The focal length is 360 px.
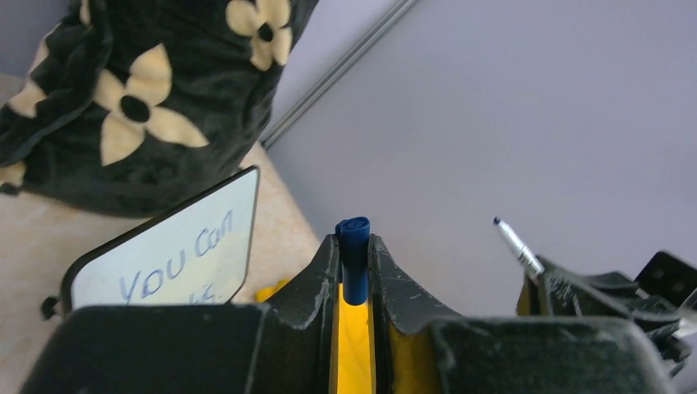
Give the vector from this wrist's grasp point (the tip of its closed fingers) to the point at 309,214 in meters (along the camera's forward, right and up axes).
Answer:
(0.871, -0.129, -0.031)

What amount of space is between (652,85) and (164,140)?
0.867m

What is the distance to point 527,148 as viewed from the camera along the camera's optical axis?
0.778 meters

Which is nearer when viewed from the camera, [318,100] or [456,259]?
[456,259]

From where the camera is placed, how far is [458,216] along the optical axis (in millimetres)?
841

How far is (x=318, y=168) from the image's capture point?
3.318 feet

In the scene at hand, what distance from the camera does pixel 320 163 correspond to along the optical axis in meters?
1.008

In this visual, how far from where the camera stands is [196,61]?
421 millimetres

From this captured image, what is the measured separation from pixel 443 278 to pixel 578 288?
0.614m

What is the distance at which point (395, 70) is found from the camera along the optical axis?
36.01 inches

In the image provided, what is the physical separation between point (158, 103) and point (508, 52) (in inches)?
28.66

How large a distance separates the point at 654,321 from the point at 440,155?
2.073ft

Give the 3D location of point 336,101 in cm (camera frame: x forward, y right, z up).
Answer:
(98.8, -4.9, 26.7)

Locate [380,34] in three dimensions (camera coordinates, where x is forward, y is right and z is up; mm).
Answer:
(925, 70, 427)

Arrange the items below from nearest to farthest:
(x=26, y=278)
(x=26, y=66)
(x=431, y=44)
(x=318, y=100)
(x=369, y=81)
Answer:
(x=26, y=278)
(x=26, y=66)
(x=431, y=44)
(x=369, y=81)
(x=318, y=100)

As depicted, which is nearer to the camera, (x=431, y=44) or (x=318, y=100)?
(x=431, y=44)

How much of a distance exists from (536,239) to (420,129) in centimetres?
36.8

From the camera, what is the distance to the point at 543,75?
766 mm

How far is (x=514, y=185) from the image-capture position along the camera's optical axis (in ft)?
2.587

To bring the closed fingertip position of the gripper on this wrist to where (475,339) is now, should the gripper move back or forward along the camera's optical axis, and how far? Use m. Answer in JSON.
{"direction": "back", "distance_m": 0.116}

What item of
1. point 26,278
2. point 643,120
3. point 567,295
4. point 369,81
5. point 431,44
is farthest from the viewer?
point 369,81

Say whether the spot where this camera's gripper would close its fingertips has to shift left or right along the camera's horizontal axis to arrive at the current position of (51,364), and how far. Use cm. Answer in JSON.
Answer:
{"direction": "left", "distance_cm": 2.7}

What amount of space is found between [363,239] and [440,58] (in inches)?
32.86

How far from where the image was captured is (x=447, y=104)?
85.6 centimetres

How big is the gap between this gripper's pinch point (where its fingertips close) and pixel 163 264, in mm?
274

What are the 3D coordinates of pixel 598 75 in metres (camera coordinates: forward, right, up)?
(0.722, 0.503, 0.250)
